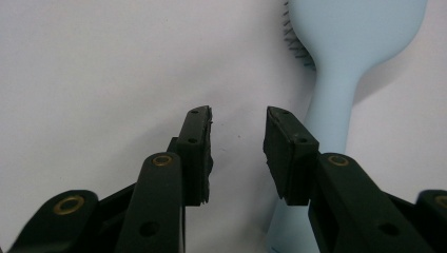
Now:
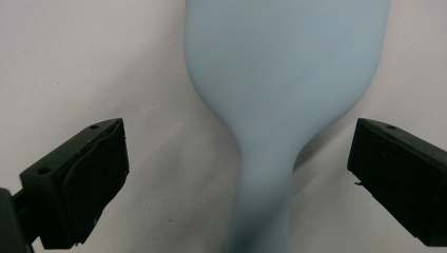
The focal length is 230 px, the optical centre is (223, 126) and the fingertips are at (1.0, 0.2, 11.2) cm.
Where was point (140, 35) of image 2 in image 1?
out of view
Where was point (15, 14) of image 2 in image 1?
out of view
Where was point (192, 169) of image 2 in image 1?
[262, 100]
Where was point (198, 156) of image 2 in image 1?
[269, 90]
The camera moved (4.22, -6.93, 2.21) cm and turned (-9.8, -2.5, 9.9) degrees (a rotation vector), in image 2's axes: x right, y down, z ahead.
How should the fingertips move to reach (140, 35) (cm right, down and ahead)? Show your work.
In image 1: out of view, so can't triangulate
Estimated depth ≈ 12.0 cm
Right of the camera = (x − centre x) × depth ÷ focal length = (140 − 223) × 12.0 ÷ 230 = -4.3 cm
Down from the camera = (y − centre y) × depth ÷ focal length = (35 − 126) × 12.0 ÷ 230 = -4.7 cm
Offset = (right, down, depth) − fingertips = (-4.3, -4.7, 12.0) − (1.0, 0.2, 11.2) = (-5.3, -4.9, 0.8) cm
Between the fingers? no
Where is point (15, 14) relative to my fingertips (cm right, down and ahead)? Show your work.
In image 1: out of view, so can't triangulate
Estimated depth ≈ 12.5 cm
Right of the camera = (x − centre x) × depth ÷ focal length = (15 − 223) × 12.5 ÷ 230 = -11.3 cm
Down from the camera = (y − centre y) × depth ÷ focal length = (14 − 126) × 12.5 ÷ 230 = -6.1 cm
Offset = (right, down, depth) − fingertips = (-11.3, -6.1, 12.5) − (1.0, 0.2, 11.2) = (-12.3, -6.3, 1.3) cm
Between the fingers? no
